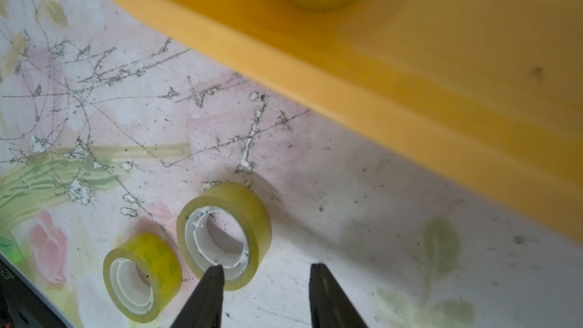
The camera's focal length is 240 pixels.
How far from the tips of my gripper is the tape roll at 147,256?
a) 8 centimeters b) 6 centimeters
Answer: a
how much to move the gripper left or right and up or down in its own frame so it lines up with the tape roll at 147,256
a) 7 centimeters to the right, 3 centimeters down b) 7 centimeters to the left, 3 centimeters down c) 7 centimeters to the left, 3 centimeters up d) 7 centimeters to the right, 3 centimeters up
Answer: b
